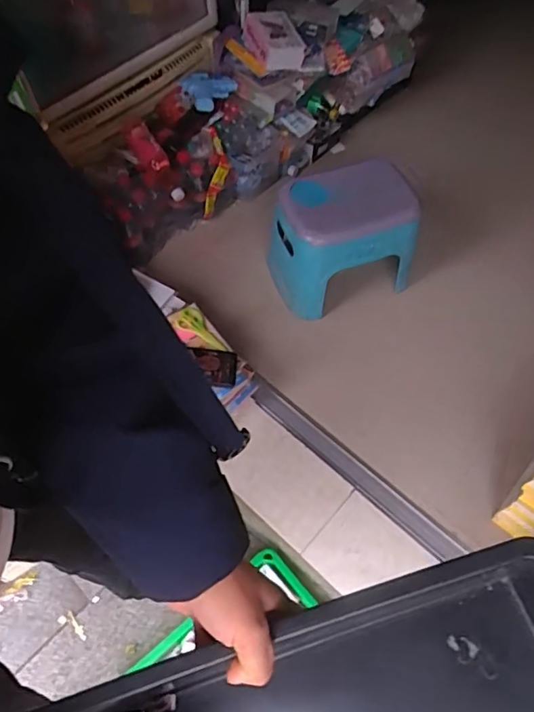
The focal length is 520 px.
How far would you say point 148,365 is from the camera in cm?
29.3

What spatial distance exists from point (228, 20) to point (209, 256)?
56.0cm

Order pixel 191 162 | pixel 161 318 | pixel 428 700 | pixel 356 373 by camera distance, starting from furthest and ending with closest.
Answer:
pixel 356 373
pixel 191 162
pixel 428 700
pixel 161 318

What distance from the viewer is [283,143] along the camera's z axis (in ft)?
4.45

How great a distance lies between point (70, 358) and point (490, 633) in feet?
1.18

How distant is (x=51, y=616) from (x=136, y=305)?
100.4 centimetres

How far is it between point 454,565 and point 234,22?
1310mm

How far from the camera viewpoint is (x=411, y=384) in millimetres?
1437

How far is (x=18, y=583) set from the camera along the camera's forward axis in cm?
105.3

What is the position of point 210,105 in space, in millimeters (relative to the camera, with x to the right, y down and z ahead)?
(-136, -603, 1241)

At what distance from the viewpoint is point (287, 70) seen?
1.27m

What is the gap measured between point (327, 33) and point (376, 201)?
493 mm

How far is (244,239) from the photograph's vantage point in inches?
49.49

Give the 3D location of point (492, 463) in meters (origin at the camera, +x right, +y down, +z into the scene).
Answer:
(0.571, 0.272, 1.306)

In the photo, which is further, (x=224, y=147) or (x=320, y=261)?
(x=224, y=147)

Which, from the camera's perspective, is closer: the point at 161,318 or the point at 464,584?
the point at 161,318

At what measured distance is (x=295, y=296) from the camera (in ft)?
4.02

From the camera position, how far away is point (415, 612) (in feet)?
1.32

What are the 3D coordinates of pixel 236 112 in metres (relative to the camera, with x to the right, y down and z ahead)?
(-0.073, -0.593, 1.255)

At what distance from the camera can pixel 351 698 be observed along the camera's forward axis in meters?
0.38

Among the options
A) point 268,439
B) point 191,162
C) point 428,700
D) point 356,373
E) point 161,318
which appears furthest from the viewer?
point 356,373

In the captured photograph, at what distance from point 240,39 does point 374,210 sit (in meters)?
0.58
